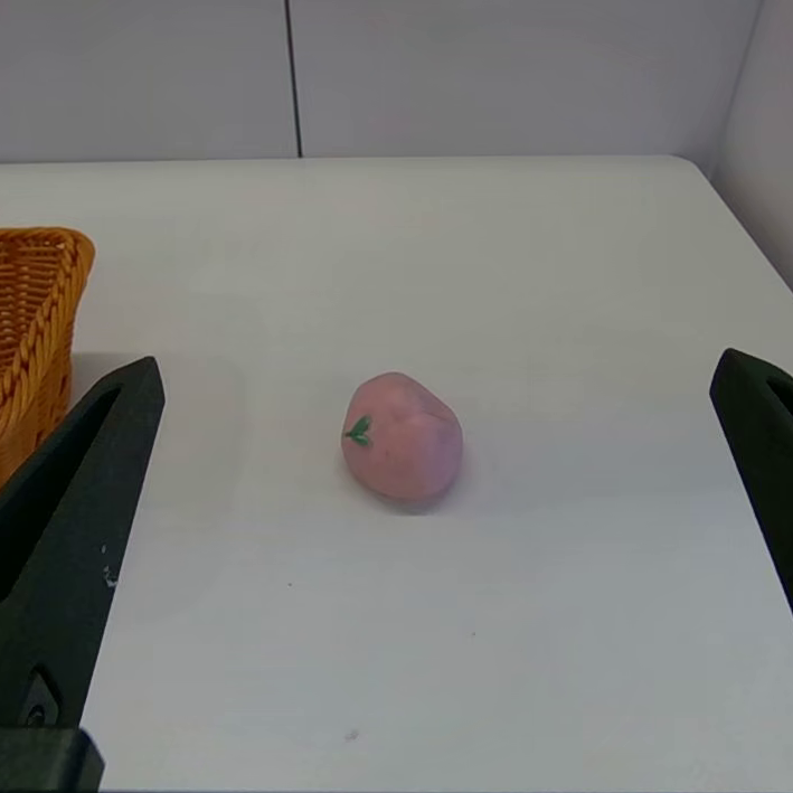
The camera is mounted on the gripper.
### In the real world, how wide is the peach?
~5.6 cm

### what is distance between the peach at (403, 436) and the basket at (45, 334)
~17.0 cm

